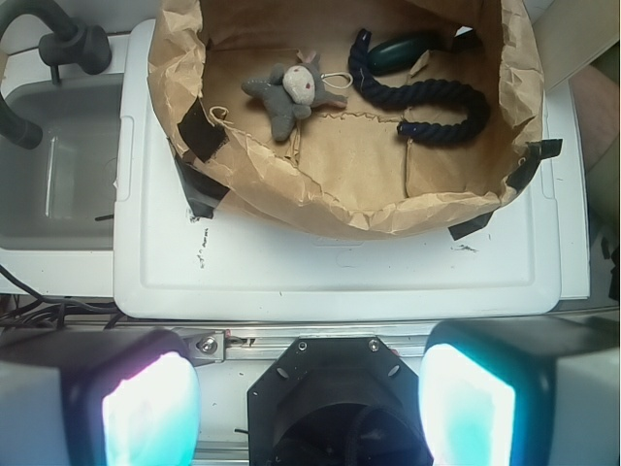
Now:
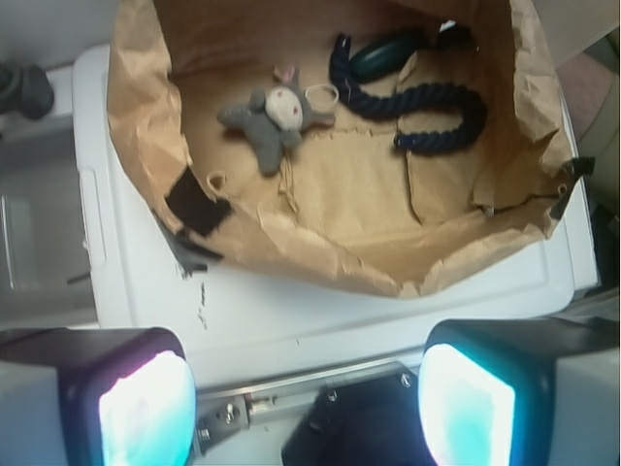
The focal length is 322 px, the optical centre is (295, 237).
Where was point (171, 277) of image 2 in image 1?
[181, 218]
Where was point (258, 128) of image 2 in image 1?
[275, 98]
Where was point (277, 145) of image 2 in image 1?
[290, 115]
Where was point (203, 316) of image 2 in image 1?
[202, 256]
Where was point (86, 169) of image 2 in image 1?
[127, 116]
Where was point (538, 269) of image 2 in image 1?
[524, 269]
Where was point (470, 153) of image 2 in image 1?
[470, 150]
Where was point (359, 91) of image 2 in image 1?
[371, 80]
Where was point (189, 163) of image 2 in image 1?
[199, 96]
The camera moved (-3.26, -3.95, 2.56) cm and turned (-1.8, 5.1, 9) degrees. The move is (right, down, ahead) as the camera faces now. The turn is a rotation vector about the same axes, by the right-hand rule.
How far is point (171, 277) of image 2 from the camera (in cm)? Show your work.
Match in image 1: (181, 218)
Lens distortion: small
With the camera's turn undone = (181, 218) rotated by (1.8, -5.1, -9) degrees = (145, 228)
Parallax in y = 228 - 277 = -49 px
Pixels from centre = 228 - 237 = -9 px
Depth = (focal length × move down - pixels from centre × move ahead) / parallax = (322 × (-3.95) - (-9) × 2.56) / (-49) = (-1271.9 - (-23.04)) / (-49) = -1248.86 / (-49) = 25.5 cm
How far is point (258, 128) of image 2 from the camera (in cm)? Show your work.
Match in image 1: (275, 98)
Lens distortion: small
With the camera's turn undone = (275, 98) rotated by (1.8, -5.1, -9) degrees = (223, 91)
Parallax in y = 91 - 128 = -37 px
Pixels from centre = 91 - 237 = -146 px
Depth = (focal length × move down - pixels from centre × move ahead) / parallax = (322 × (-3.95) - (-146) × 2.56) / (-37) = (-1271.9 - (-373.76)) / (-37) = -898.14 / (-37) = 24.3 cm
